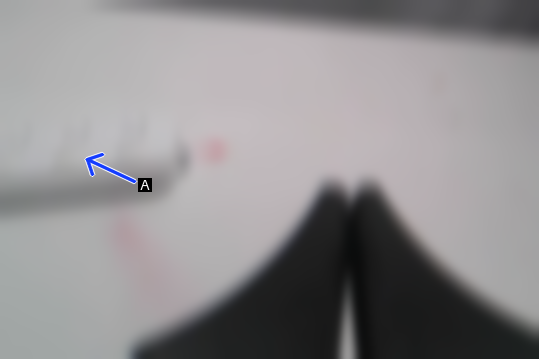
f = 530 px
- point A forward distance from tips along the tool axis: 250 millimetres.
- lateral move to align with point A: Left 184 millimetres.
